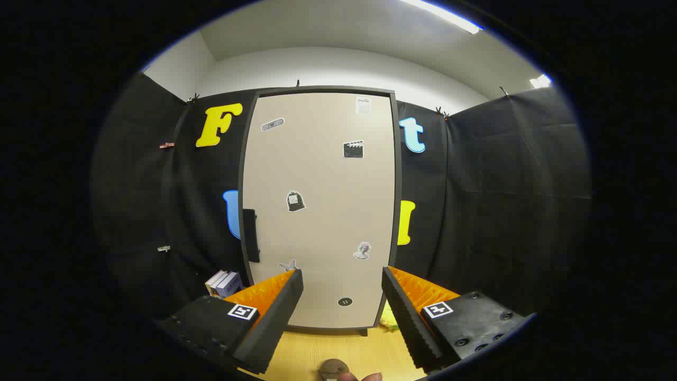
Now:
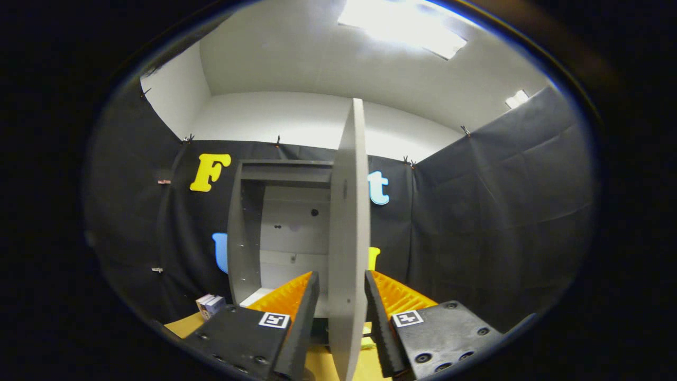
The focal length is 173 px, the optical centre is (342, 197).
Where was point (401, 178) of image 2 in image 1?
[435, 127]
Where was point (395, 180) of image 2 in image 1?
[430, 129]
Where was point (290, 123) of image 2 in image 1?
[311, 69]
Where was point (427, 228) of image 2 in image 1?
[464, 185]
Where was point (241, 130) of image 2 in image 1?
[253, 81]
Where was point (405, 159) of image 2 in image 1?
[438, 109]
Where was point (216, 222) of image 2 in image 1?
[227, 179]
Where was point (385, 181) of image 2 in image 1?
[420, 128]
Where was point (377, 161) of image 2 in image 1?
[410, 108]
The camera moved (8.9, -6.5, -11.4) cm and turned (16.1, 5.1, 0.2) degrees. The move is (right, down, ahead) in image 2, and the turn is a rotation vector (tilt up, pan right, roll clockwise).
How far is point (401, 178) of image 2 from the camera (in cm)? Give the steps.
In image 1: (435, 127)
Lens distortion: too large to triangulate
Estimated depth ≈ 115.2 cm
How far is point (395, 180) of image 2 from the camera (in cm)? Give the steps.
In image 1: (430, 129)
Lens distortion: too large to triangulate
Estimated depth ≈ 113.7 cm
